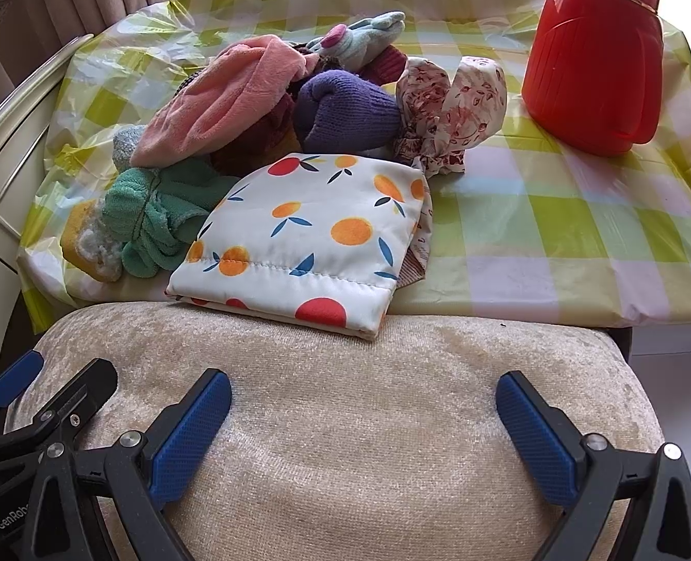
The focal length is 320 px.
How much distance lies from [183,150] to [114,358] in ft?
0.431

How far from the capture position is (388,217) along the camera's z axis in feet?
0.483

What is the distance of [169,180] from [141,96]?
0.322 meters

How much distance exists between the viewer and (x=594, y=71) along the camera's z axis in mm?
154

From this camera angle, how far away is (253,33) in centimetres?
42.1

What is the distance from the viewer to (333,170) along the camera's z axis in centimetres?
16.7

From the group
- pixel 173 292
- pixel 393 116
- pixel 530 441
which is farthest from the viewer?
pixel 393 116

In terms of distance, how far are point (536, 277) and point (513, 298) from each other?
0.024 m

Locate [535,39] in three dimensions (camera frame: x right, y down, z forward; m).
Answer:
(0.179, -0.235, 0.199)

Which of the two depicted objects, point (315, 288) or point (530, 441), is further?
point (315, 288)

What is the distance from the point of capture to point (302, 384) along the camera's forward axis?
11.0 cm

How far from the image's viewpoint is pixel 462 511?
7.0 centimetres

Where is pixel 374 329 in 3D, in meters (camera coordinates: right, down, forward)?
(0.011, 0.019, 0.120)

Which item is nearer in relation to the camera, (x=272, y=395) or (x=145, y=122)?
(x=272, y=395)

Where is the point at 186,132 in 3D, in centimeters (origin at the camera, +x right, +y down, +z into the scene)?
(-10.4, -9.5, 17.2)

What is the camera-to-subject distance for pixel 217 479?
3.20 inches

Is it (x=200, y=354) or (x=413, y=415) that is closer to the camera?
(x=413, y=415)

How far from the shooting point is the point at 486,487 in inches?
2.94

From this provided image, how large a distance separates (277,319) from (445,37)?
50.3cm

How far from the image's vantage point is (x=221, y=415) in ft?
0.329

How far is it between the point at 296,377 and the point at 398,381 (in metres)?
0.037

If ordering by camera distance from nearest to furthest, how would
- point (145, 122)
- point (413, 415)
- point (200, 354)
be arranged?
1. point (413, 415)
2. point (200, 354)
3. point (145, 122)

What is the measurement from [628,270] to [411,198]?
0.172m
